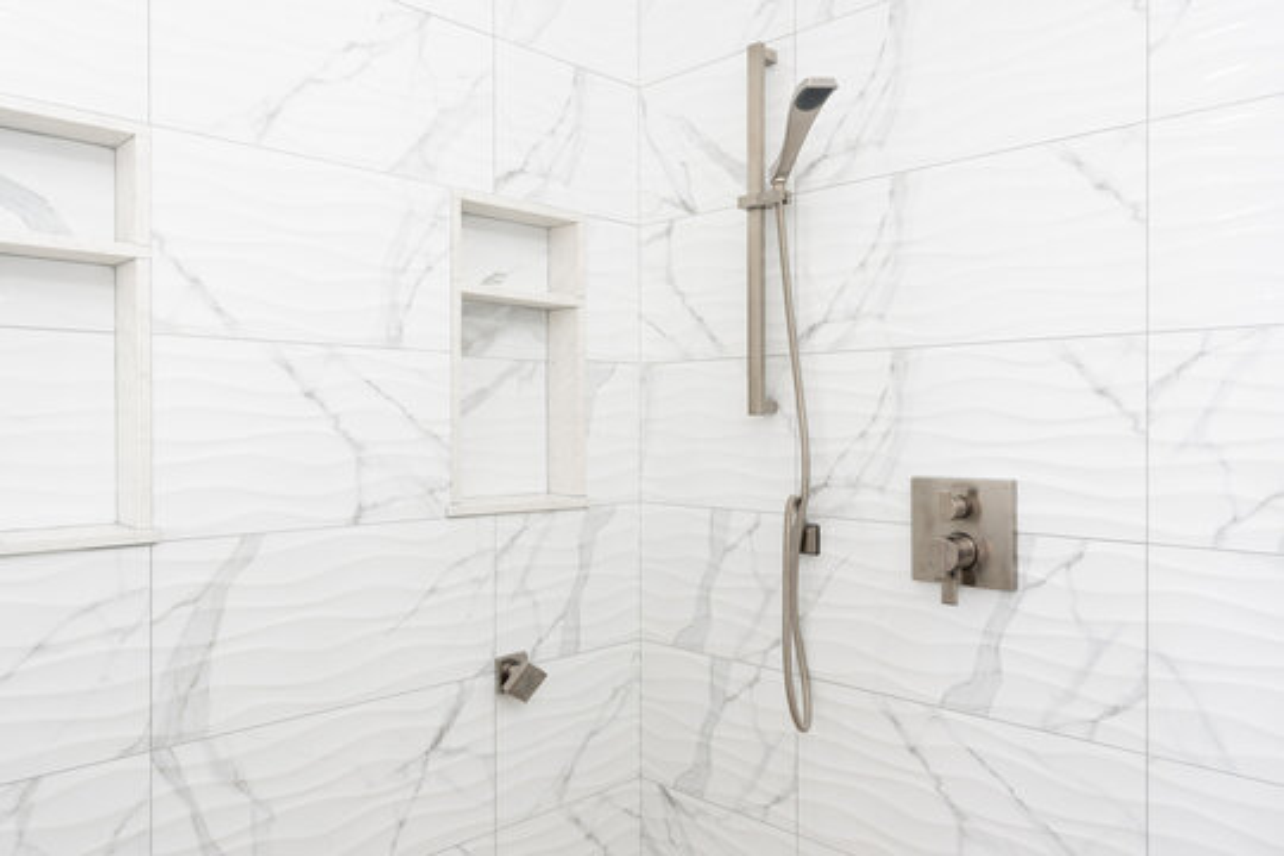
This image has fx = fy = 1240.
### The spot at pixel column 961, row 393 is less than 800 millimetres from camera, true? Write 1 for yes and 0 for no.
0

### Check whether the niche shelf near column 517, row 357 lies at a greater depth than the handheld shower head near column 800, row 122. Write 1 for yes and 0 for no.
1

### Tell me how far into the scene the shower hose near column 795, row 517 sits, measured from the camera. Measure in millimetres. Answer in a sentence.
The shower hose near column 795, row 517 sits 2054 millimetres from the camera.

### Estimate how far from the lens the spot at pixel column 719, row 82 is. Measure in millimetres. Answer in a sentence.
The estimated depth of the spot at pixel column 719, row 82 from the camera is 2228 millimetres.

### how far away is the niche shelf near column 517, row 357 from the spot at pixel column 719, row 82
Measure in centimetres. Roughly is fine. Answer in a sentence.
The 3D distance between the spot at pixel column 719, row 82 and the niche shelf near column 517, row 357 comes to 62 centimetres.

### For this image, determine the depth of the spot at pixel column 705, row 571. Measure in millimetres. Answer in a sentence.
From where the picture was taken, the spot at pixel column 705, row 571 is about 2252 millimetres away.

